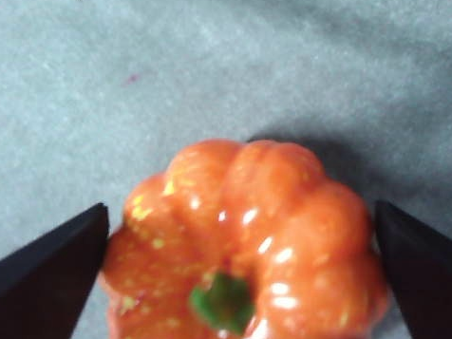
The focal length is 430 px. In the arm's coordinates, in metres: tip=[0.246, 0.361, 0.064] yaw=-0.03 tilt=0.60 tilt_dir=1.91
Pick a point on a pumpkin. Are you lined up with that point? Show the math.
Pumpkin: at (244, 248)
Going straight down, the gripper lands at: (245, 216)
Error right in the picture ≈ 0.006 m
Error up in the picture ≈ -0.006 m
Picture right, in the arm's axes = (cos(yaw), sin(yaw)) = (cos(-0.03), sin(-0.03)) = (1.000, -0.030)
Picture up, in the arm's axes = (-sin(yaw), cos(yaw)) = (0.030, 1.000)
Move = error right × picture right + error up × picture up = 0.006 × (1.000, -0.030) + (-0.006) × (0.030, 1.000) = (0.006, -0.006) m
Target = tip + move = (0.246, 0.361) + (0.006, -0.006) = (0.252, 0.355) m
Distance to move = √(0.006² + (-0.006)²) = 0.008 m
Lined up (within 0.02 m)? 0.008 < 0.02, so yes
